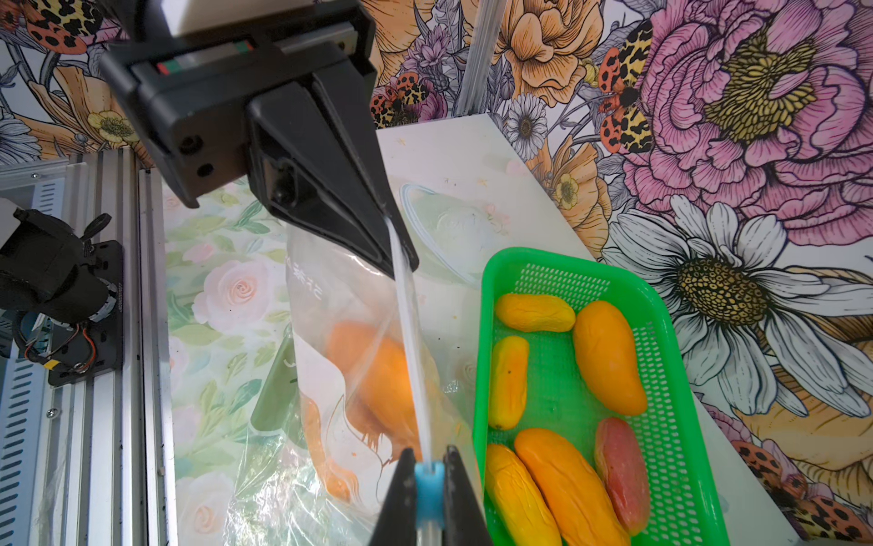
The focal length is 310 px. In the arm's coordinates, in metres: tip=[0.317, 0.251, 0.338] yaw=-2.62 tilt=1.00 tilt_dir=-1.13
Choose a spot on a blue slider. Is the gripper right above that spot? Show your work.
Blue slider: pixel (429, 486)
Going straight down, the gripper lands at: (394, 475)
Error right in the image ≈ -0.001 m
Error up in the image ≈ -0.006 m
Image right, in the arm's axes = (cos(yaw), sin(yaw)) = (cos(-2.62), sin(-2.62)) = (-0.867, -0.498)
Image up, in the arm's axes = (-sin(yaw), cos(yaw)) = (0.498, -0.867)
Move = error right × image right + error up × image up = -0.001 × (-0.867, -0.498) + (-0.006) × (0.498, -0.867) = (-0.002, 0.006) m
New position = tip + move = (0.317, 0.251) + (-0.002, 0.006) = (0.315, 0.257) m
Distance to move = √((-0.002)² + 0.006²) = 0.006 m
Lined up (within 0.02 m)? 0.006 < 0.02, so yes
